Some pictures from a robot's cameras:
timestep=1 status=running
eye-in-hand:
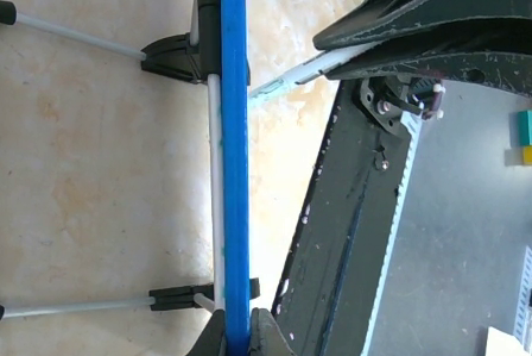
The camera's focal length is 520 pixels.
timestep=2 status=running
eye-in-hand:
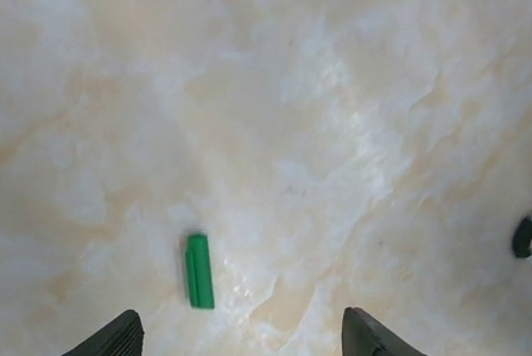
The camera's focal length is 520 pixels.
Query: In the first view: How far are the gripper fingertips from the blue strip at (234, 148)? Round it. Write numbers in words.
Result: Two inches.
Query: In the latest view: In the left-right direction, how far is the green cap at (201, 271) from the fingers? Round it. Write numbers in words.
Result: One inch to the left.
